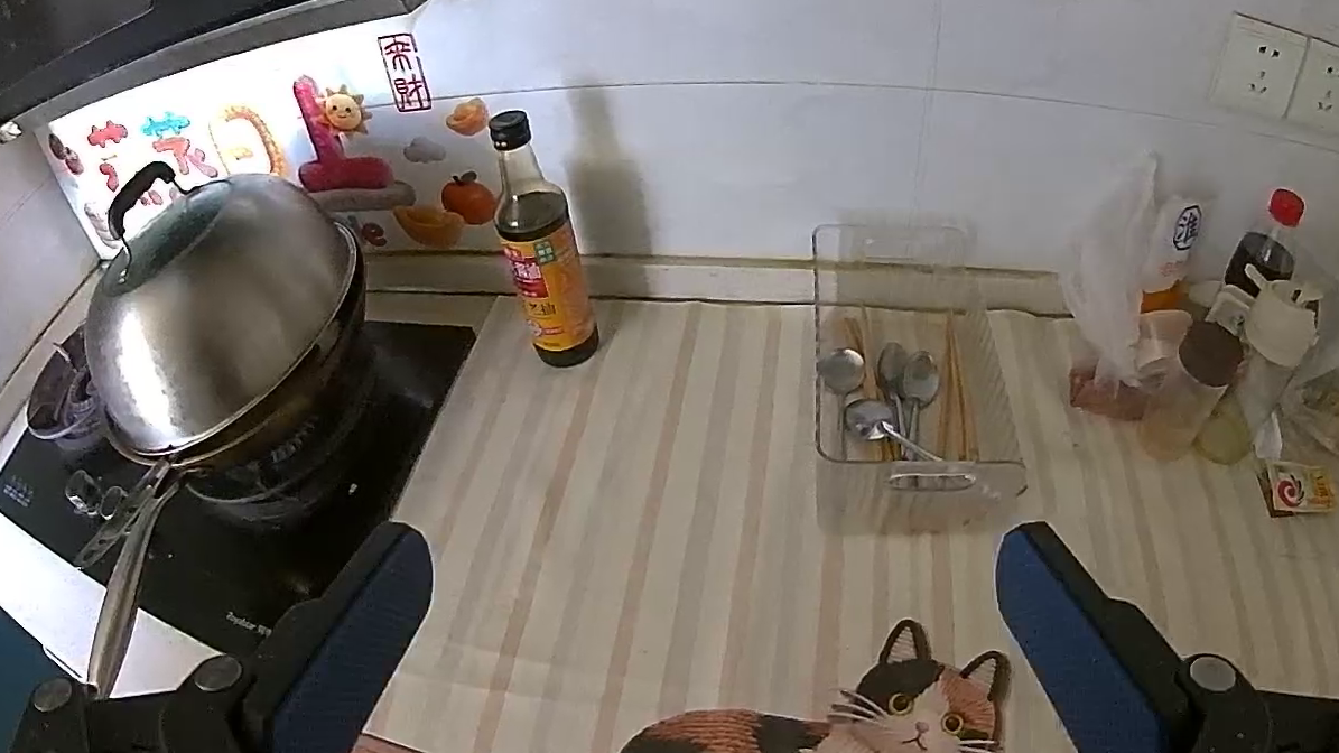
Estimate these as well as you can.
Determine the physical width of the bottle near [533, 225].
Answer:
2.2 inches
Which is the closer of the two, the bottle near [533, 225] or the steel pot lid near [210, 306]?
Answer:
the steel pot lid
dist the steel pot lid near [210, 306] to the jar lid near [1211, 351]?
Answer:
29.2 inches
Tell me how far into the scene the jar lid near [1211, 351] sits, measured from the camera.
Answer:
16.9 inches
